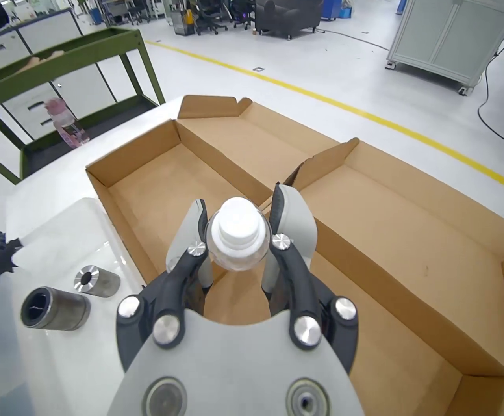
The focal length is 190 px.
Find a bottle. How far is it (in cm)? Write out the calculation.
Position in the image: (69, 129)
Endpoints: (56, 129), (73, 117)
Size in pixels = √((73 - 56)² + (129 - 117)²) = 21 px
Actual size ≈ 9.0 cm
Depth = focal length × actual size / size in pixels = 190 × 9.0 / 21 = 81.4 cm
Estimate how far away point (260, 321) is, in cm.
24.6
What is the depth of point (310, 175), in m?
0.29
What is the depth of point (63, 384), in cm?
21.8
